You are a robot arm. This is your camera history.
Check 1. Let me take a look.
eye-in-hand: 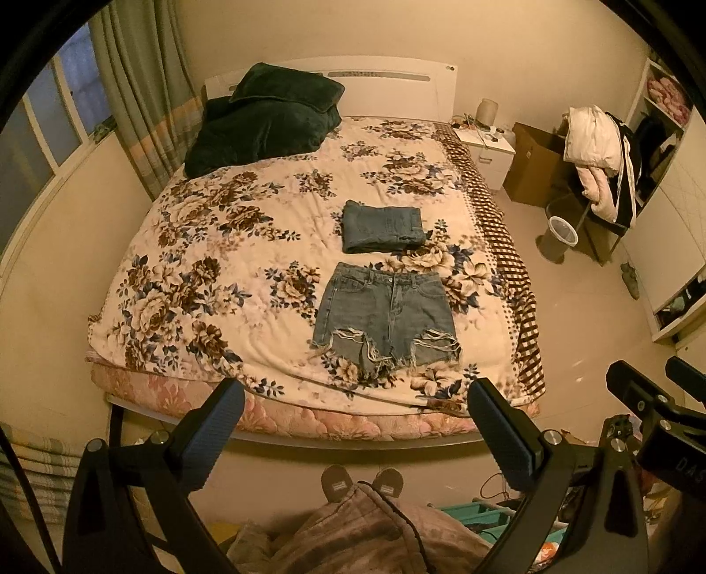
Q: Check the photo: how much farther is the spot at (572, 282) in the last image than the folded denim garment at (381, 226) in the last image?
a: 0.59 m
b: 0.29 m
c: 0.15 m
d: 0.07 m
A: a
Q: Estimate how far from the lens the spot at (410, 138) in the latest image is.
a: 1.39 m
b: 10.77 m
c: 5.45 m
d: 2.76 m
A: a
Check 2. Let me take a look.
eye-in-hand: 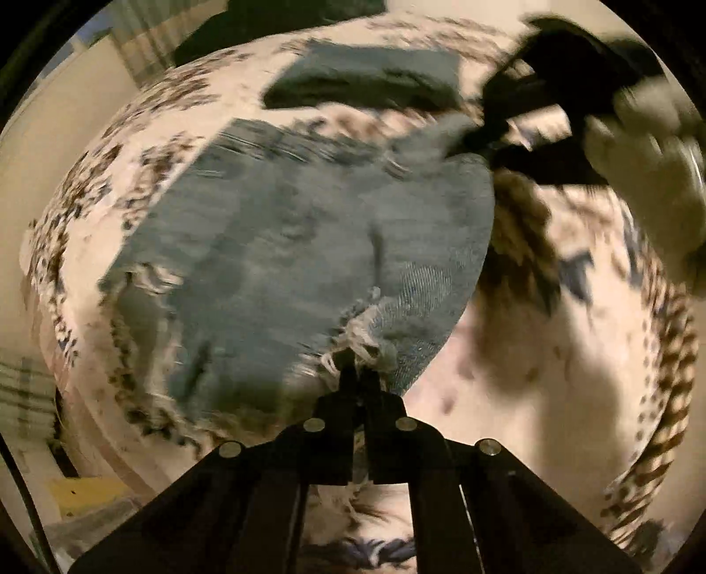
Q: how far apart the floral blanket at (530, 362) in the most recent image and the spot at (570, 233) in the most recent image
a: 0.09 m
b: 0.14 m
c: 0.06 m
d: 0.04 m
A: b
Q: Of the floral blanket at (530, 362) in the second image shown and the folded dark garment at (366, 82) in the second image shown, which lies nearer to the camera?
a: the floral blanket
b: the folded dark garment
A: a
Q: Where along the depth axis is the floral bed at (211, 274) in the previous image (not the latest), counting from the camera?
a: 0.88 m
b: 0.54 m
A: a
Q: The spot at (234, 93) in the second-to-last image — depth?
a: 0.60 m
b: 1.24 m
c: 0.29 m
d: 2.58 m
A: b
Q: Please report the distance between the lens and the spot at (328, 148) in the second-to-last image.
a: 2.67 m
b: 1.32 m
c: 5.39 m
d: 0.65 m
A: b
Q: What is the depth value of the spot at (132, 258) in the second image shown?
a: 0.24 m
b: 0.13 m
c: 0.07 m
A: a
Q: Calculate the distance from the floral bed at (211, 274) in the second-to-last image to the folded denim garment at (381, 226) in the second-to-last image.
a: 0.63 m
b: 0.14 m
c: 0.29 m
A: a
